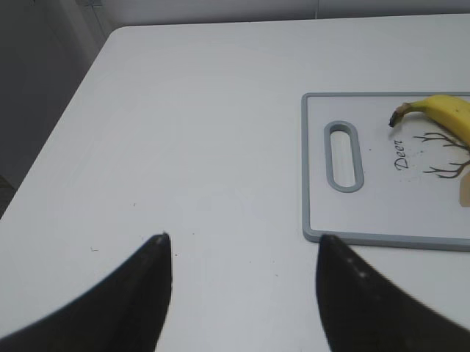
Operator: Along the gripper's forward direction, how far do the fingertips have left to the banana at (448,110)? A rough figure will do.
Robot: Close to 13in.
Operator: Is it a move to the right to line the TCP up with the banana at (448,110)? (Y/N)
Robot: Y
